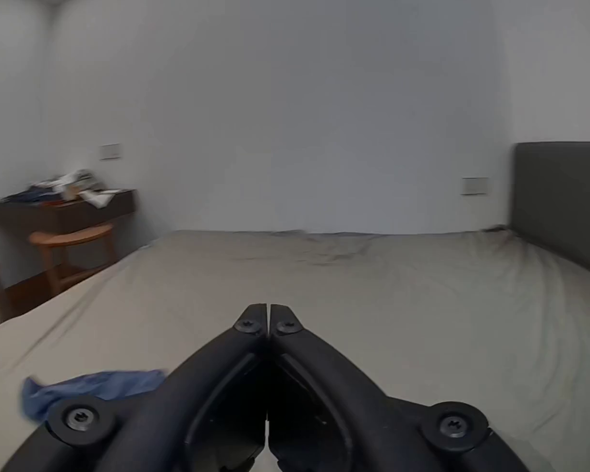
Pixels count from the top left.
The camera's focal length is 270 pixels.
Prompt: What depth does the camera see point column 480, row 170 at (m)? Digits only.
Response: 1.285

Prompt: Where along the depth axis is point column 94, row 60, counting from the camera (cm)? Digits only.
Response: 124.2

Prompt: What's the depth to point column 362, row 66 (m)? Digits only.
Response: 1.188

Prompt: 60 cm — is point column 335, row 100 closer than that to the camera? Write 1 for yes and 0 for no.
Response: 0

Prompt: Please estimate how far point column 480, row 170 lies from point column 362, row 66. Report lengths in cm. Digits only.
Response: 87.4

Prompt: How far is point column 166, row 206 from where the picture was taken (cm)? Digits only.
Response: 150.6

